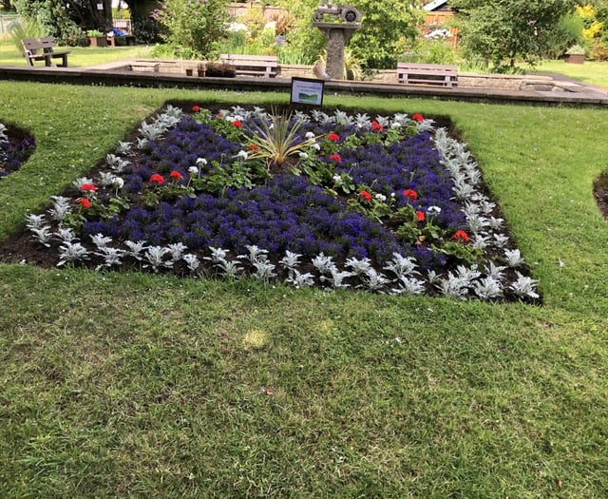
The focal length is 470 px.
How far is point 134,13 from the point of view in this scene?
2041 cm

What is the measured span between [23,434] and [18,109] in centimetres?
466

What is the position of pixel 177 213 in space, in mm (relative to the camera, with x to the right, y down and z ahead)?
(-895, -255, 3318)

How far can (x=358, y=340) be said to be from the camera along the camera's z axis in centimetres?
233

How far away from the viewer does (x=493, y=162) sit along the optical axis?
4535 millimetres

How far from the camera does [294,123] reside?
5.30 m

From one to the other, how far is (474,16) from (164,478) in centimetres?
1170

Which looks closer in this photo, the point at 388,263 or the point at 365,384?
the point at 365,384

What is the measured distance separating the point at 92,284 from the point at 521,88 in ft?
28.9

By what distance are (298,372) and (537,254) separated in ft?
6.43

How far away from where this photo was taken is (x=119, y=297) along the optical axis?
252cm

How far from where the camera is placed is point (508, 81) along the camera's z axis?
9023 millimetres

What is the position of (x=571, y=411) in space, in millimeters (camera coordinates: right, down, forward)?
(1156, 698, 2031)

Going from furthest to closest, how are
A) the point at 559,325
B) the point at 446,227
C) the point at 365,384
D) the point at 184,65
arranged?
the point at 184,65, the point at 446,227, the point at 559,325, the point at 365,384

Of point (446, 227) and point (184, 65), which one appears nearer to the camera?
point (446, 227)

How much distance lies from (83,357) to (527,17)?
11.3 meters

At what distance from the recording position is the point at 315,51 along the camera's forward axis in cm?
1004

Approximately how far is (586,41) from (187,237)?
21011 mm

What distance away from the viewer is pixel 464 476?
5.74 feet

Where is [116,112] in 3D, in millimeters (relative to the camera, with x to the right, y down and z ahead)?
(-2097, -1529, 5254)

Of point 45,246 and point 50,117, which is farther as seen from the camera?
point 50,117

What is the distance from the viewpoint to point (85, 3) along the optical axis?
60.4 feet

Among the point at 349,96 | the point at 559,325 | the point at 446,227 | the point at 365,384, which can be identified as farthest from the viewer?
the point at 349,96
